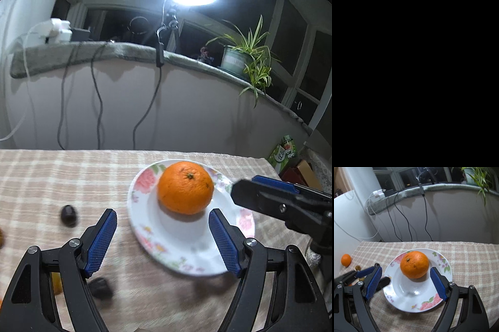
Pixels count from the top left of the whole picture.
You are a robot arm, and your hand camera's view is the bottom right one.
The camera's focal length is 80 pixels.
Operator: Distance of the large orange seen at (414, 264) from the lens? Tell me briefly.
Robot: Somewhere near 16.7 cm.
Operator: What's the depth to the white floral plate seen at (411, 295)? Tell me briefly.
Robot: Maybe 16.7 cm.
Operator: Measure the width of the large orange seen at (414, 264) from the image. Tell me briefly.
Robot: 7.1 cm
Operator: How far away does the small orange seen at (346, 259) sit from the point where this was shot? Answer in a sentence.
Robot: I'd estimate 34.1 cm.
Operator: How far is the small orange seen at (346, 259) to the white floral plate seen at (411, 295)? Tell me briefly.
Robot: Around 39.0 cm.
